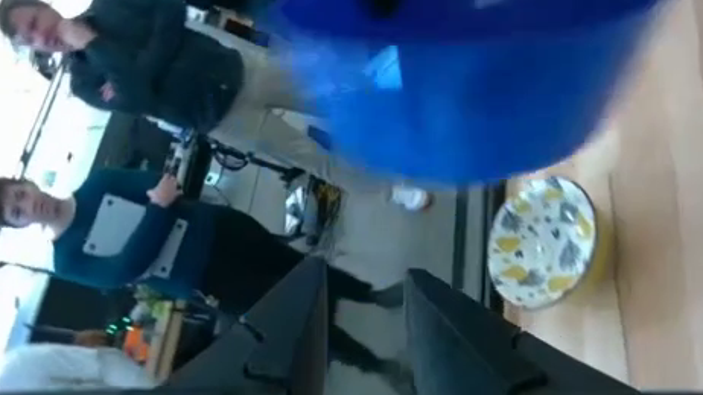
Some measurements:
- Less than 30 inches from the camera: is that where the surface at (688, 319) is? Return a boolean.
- True
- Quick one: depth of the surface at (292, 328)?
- Around 7.5 centimetres.
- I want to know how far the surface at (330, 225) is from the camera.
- Around 327.1 centimetres.
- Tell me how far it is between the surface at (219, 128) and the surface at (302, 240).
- Around 135.7 centimetres.
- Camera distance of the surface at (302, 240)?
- Around 335.4 centimetres.
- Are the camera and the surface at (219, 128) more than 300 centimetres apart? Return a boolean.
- False
